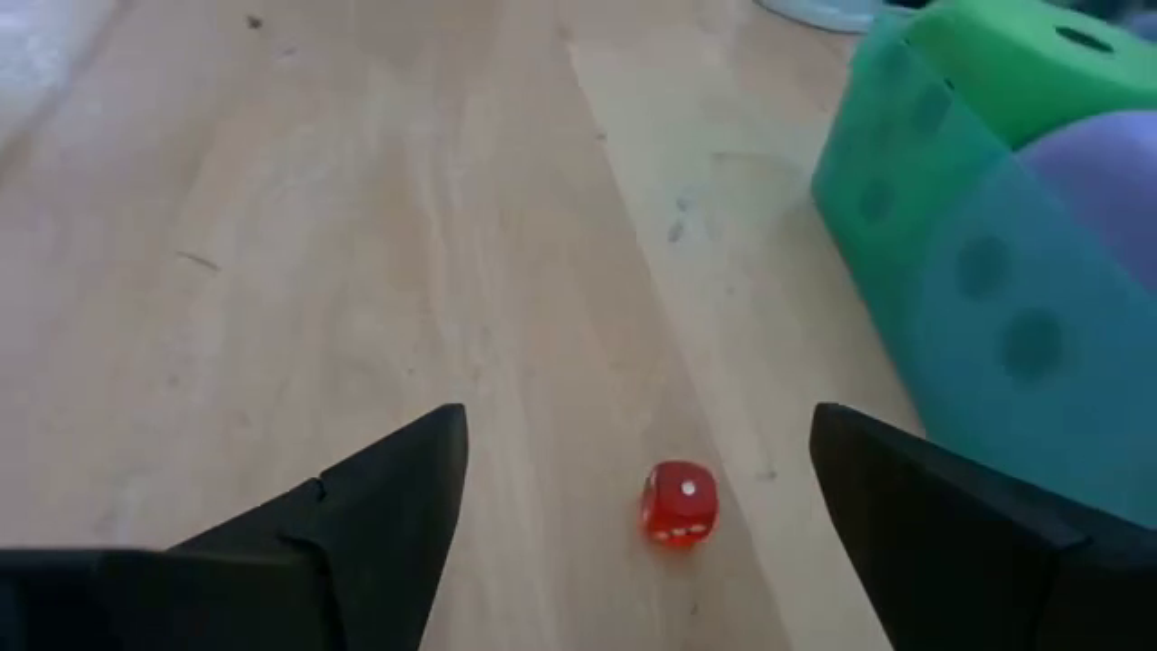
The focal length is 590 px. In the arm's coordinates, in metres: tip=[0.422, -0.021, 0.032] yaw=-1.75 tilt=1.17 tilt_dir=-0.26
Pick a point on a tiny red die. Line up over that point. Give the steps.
Tiny red die: pixel (680, 503)
Going straight down, the gripper lands at: (602, 520)
Error right in the picture ~ 0.014 m
Error up in the picture ~ 0.000 m
Picture right, in the arm's axes = (cos(yaw), sin(yaw)) = (cos(-1.75), sin(-1.75)) = (-0.178, -0.984)
Picture up, in the arm's axes = (-sin(yaw), cos(yaw)) = (0.984, -0.178)
Move = error right * picture right + error up * picture up = 0.014 * (-0.178, -0.984) + 0.000 * (0.984, -0.178) = (-0.002, -0.014) m
Goal = tip + move = (0.422, -0.021) + (-0.002, -0.014) = (0.420, -0.035) m
Distance to move = sqrt((-0.002)**2 + (-0.014)**2) = 0.014 m
Lined up to begin with (within 0.02 m)? 0.014 < 0.02, so yes
